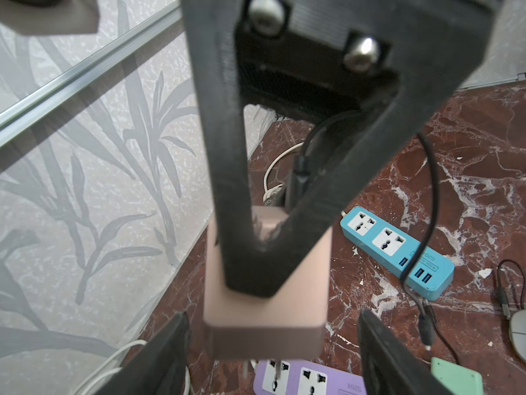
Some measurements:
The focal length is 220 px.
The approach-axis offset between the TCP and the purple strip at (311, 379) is 3.4 inches.
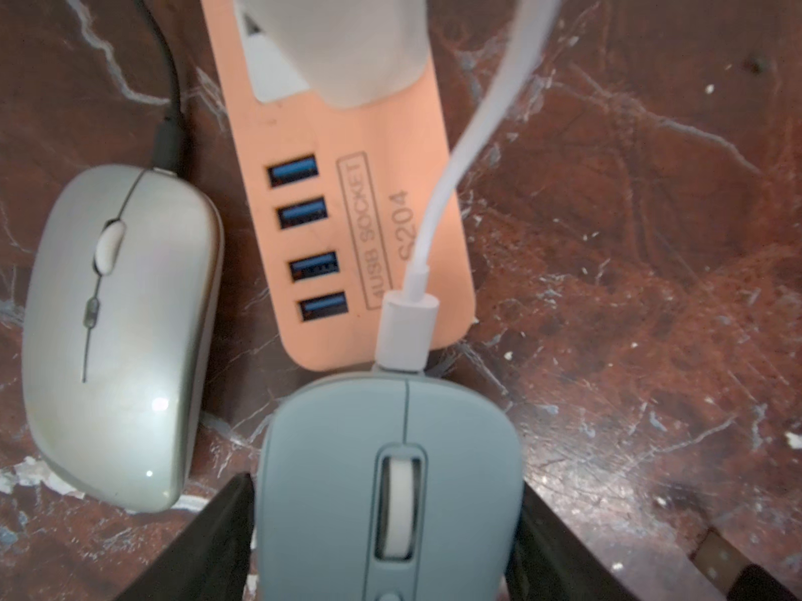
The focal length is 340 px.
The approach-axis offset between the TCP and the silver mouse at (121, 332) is 0.8 inches.
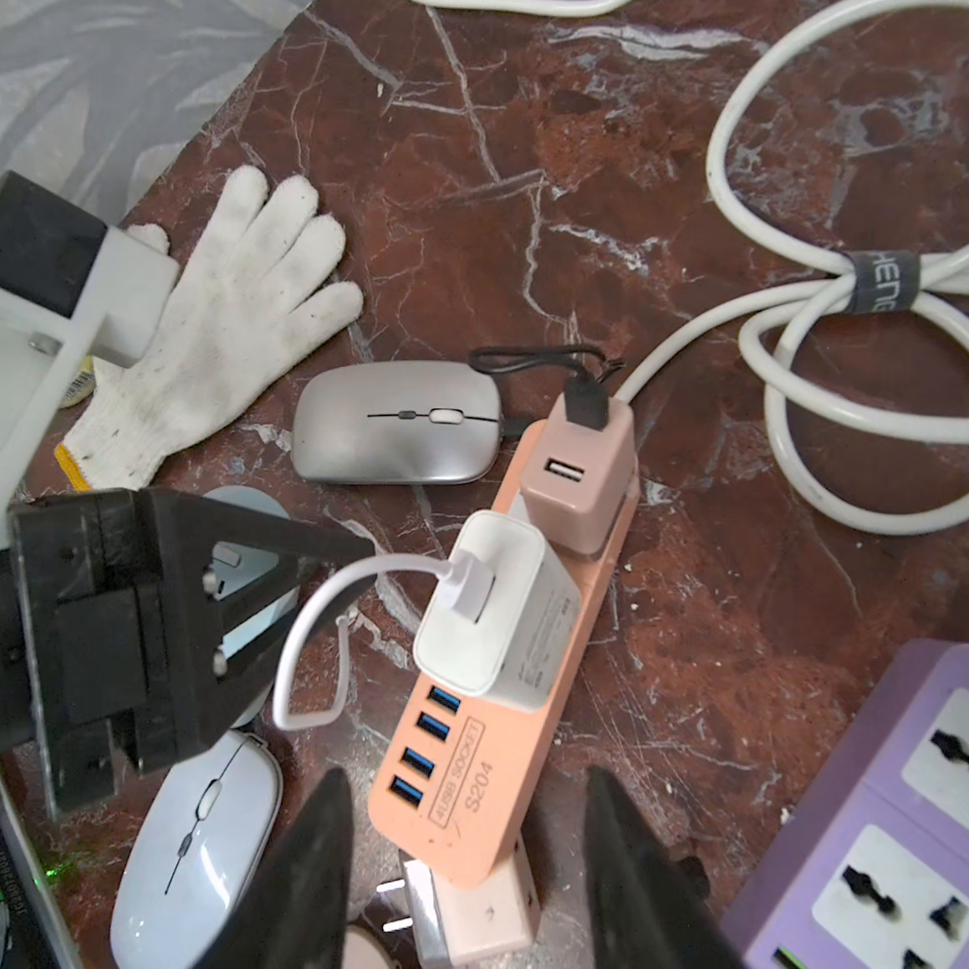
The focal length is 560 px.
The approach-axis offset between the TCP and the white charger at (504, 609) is 2.3 inches.
